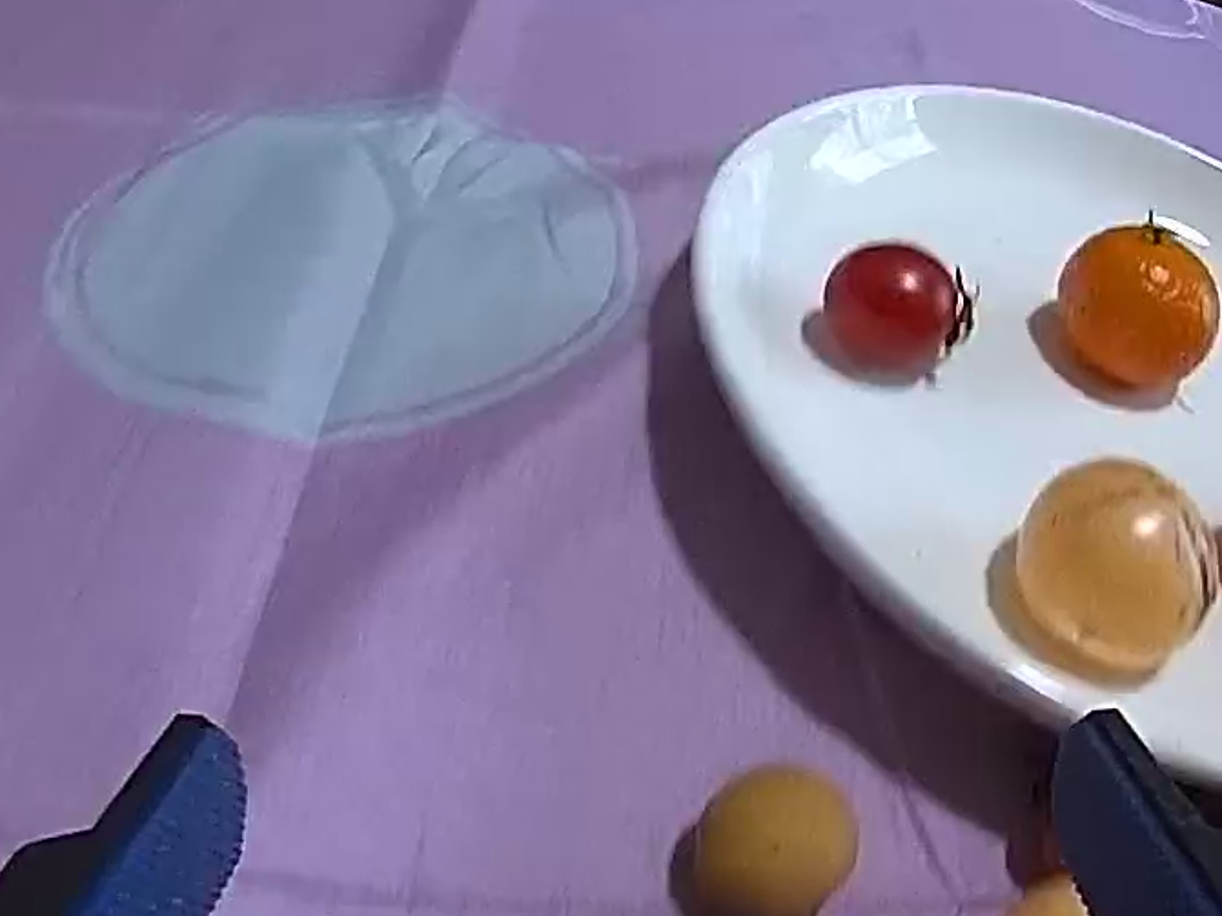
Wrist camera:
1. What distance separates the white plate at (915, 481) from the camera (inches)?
10 in.
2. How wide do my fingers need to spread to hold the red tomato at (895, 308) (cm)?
4 cm.
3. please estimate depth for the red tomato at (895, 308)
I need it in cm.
27 cm.
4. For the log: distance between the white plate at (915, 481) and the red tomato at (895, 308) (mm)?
44 mm.
